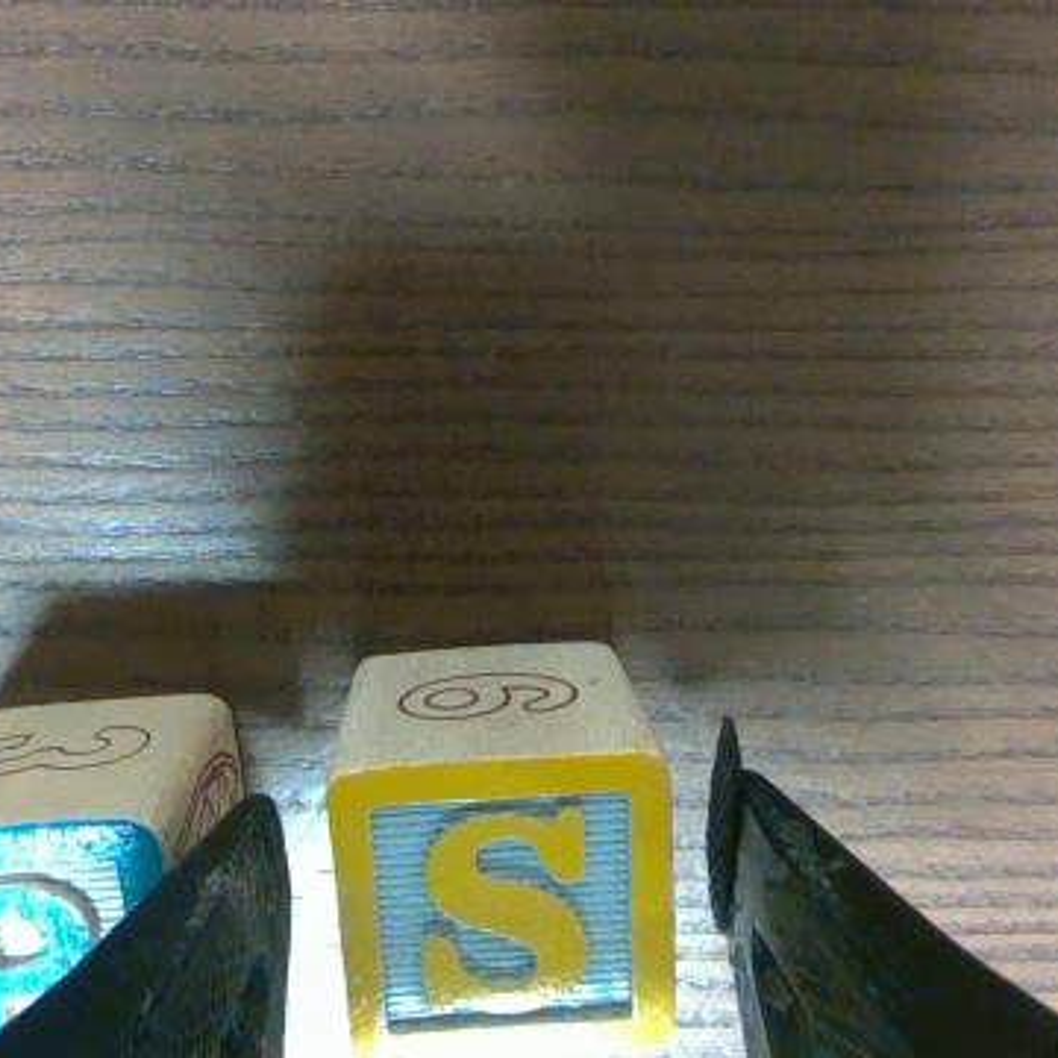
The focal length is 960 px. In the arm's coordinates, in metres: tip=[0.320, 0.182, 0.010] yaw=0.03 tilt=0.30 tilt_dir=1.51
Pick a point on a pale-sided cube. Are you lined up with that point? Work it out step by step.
Pale-sided cube: pixel (501, 797)
Spot straight below the gripper: (479, 874)
Offset right in the picture: about 0.001 m
Offset up in the picture: about 0.014 m
Picture right, in the arm's axes = (cos(yaw), sin(yaw)) = (cos(0.03), sin(0.03)) = (1.000, 0.030)
Picture up, in the arm's axes = (-sin(yaw), cos(yaw)) = (-0.030, 1.000)
Move = offset right * picture right + offset up * picture up = 0.001 * (1.000, 0.030) + 0.014 * (-0.030, 1.000) = (0.001, 0.014) m
New position = tip + move = (0.320, 0.182) + (0.001, 0.014) = (0.321, 0.196) m
Distance to move = sqrt(0.001^2 + 0.014^2) = 0.014 m
Lined up (within 0.02 m)? 0.014 < 0.02, so yes
